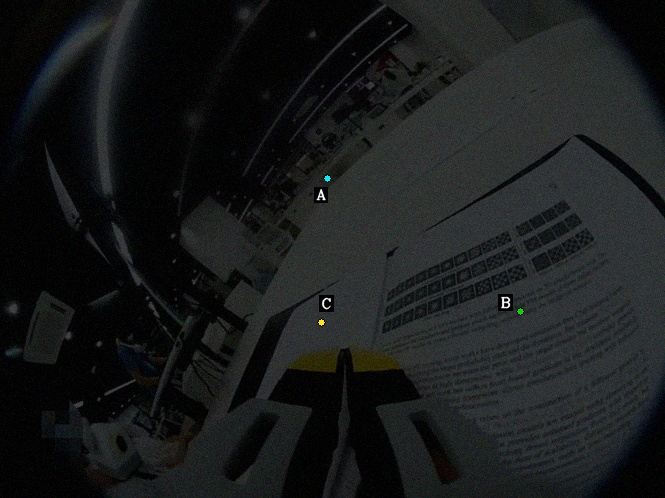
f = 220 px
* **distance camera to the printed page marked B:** 7.0 cm
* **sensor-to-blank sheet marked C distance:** 22.1 cm
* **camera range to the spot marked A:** 265.3 cm
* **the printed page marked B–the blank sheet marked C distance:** 18.6 cm
